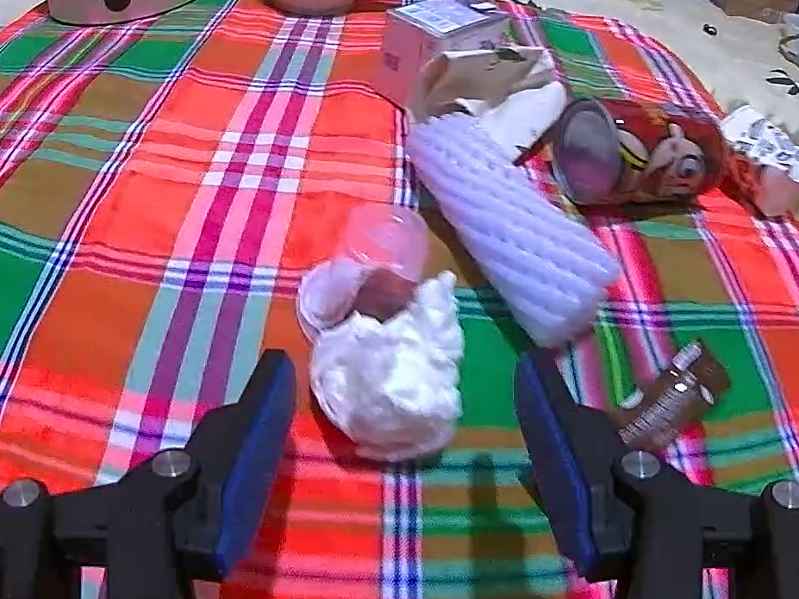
camera to the plaid tablecloth located at 84,183 distance pls
Tell me briefly.
Approximately 20.6 cm.
Jaw opening for the crumpled white tissue located at 390,377? Answer in a sentence.
It's about 4.2 cm across.
how far is it the crumpled white tissue located at 390,377 to the plaid tablecloth located at 84,183
Tell me briefly.
Straight line: 16.8 cm.
Give the depth of the crumpled white tissue located at 390,377 relative to the camera. Tell me briefly.
Roughly 13.1 cm.
